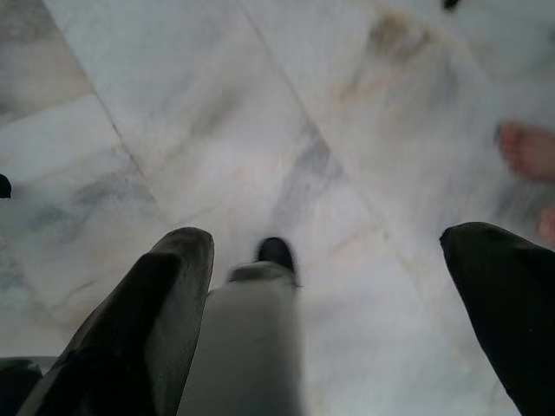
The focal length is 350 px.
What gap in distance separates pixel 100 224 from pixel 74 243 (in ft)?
0.174

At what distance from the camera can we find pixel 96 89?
631 mm

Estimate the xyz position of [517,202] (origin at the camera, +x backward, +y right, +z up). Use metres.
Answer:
(-0.601, 0.404, -0.001)

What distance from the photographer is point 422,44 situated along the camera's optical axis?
1.998ft

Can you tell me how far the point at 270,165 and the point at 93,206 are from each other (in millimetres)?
328

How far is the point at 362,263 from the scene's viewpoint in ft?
1.982

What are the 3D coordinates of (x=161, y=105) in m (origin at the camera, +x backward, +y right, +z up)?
(-0.627, -0.212, 0.173)

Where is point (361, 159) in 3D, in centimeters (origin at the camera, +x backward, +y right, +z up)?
(-60.5, 13.8, 7.2)

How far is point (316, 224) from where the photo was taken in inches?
23.95

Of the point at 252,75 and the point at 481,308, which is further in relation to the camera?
the point at 252,75

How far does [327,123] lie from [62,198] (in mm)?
480

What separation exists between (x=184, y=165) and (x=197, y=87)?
13.8cm

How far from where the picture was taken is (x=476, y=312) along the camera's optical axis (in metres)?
0.087

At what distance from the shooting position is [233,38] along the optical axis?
607 mm

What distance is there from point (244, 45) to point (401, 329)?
558mm

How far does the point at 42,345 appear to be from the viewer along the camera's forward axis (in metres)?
0.624

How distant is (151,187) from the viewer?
62.9 centimetres

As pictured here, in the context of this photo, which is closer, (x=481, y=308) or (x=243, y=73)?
(x=481, y=308)

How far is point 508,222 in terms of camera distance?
23.56 inches

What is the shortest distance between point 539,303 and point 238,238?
56.9 centimetres
